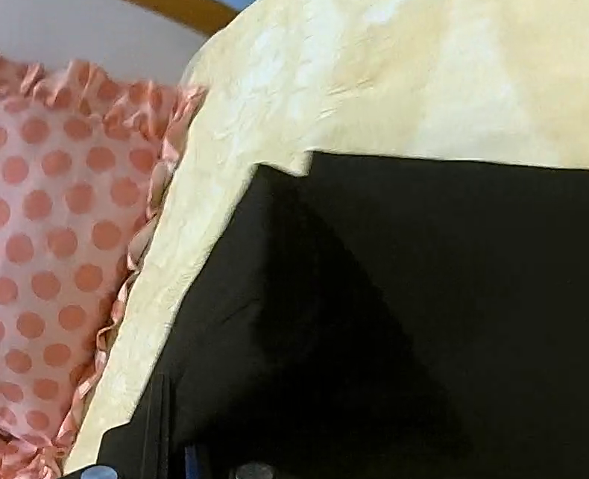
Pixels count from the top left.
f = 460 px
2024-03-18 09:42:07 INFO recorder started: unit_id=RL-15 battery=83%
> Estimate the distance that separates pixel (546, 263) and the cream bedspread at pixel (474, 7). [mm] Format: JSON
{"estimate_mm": 101}
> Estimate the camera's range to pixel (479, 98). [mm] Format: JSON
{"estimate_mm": 139}
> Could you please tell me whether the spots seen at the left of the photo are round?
Yes, the spots at the left are round.
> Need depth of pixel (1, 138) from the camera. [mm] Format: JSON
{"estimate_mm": 359}
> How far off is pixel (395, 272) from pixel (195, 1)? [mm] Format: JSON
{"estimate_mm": 618}
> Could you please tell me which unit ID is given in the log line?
Unit ID RL-15
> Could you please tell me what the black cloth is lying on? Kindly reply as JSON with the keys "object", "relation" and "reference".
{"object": "black cloth", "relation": "on", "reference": "cream bedspread"}
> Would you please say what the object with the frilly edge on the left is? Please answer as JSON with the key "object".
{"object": "pillow"}
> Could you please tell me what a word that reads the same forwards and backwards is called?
A word that reads the same forwards and backwards is called a palindrome.
